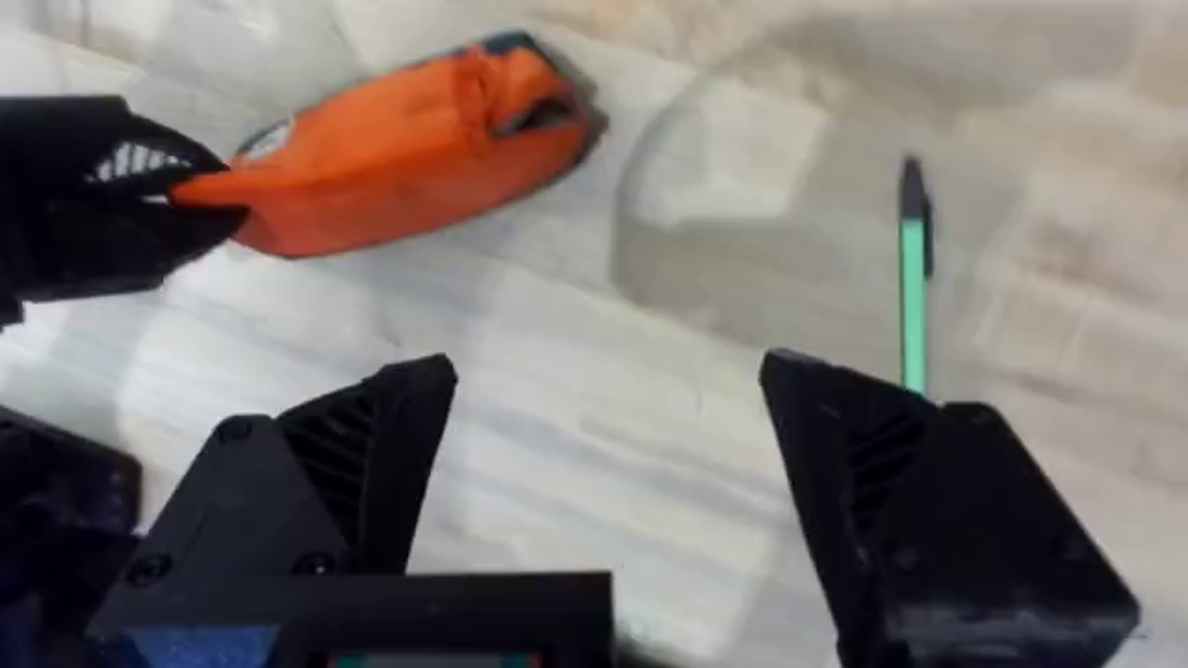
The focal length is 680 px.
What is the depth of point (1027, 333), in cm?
37.4
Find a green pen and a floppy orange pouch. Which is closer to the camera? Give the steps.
Green pen: at (914, 195), depth ≈ 35.6 cm
Floppy orange pouch: at (435, 141), depth ≈ 30.9 cm
Comparison: 30.9 < 35.6
Closer to the camera: floppy orange pouch
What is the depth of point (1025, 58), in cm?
33.4
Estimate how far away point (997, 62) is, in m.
0.336
